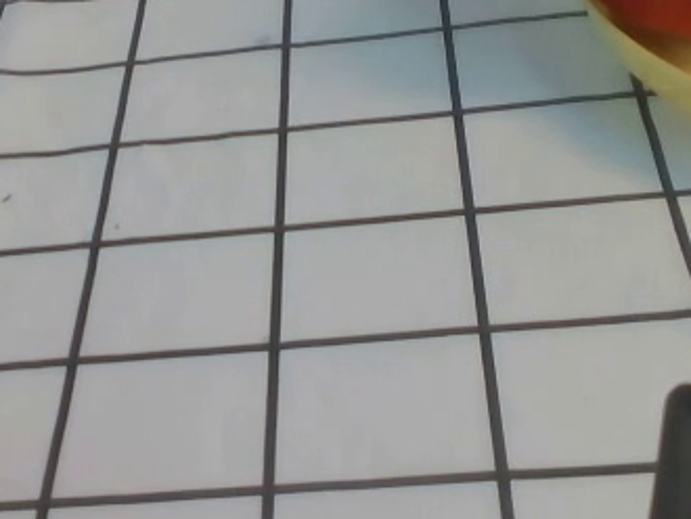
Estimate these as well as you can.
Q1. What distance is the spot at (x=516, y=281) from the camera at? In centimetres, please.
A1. 29.7 centimetres

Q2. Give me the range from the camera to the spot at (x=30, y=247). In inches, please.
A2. 12.9 inches

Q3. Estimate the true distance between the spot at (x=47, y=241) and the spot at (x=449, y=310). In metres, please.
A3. 0.109 metres

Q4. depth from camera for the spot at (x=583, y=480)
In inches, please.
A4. 10.1 inches

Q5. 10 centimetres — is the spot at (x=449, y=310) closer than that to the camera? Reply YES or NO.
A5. NO

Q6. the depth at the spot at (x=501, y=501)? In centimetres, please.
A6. 25.6 centimetres

